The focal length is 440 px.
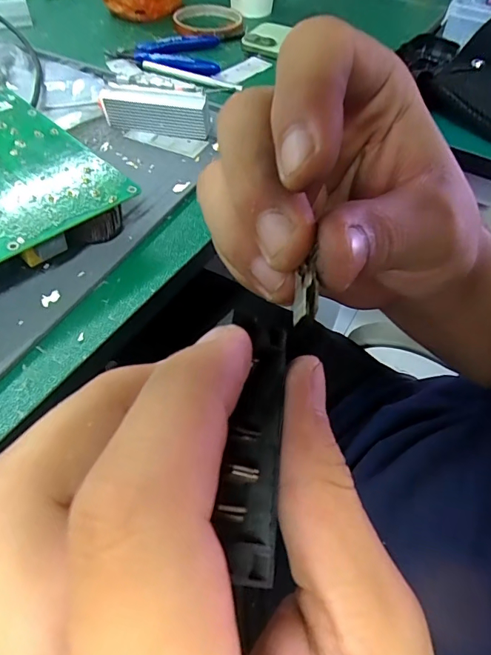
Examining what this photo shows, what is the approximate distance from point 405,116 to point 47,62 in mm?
455

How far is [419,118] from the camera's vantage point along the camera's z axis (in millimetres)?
141

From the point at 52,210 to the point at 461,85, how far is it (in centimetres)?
39.8

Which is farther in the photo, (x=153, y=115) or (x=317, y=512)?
(x=153, y=115)

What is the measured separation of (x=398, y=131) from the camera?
138 millimetres

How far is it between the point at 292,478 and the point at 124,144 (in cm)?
35.1

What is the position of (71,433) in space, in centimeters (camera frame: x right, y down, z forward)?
(-3.0, 1.8, 7.6)

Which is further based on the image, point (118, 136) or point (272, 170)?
point (118, 136)

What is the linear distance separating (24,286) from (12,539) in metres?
0.236

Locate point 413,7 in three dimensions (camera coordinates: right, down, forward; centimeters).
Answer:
(24.4, -46.5, 64.4)

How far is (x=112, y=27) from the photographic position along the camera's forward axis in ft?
1.758

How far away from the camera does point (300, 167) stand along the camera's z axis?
96 millimetres

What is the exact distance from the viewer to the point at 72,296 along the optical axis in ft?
0.877

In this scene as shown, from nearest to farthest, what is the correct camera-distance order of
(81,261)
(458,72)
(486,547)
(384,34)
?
1. (486,547)
2. (81,261)
3. (458,72)
4. (384,34)

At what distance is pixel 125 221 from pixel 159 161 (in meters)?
0.075

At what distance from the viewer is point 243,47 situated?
502 millimetres

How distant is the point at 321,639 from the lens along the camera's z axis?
80mm

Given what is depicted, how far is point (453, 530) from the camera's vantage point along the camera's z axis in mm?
243

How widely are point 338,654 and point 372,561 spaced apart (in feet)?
0.057

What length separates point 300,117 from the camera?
0.098 metres

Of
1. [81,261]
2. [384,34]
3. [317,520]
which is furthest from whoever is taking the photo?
[384,34]

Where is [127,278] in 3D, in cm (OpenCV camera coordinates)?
(-7.5, -3.1, 27.9)

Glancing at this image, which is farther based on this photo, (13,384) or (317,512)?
(13,384)
